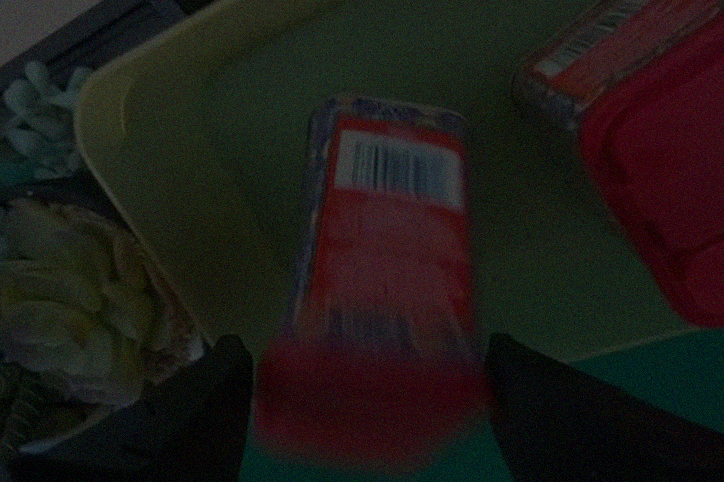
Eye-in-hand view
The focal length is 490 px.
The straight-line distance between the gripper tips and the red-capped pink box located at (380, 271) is 0.9 in.
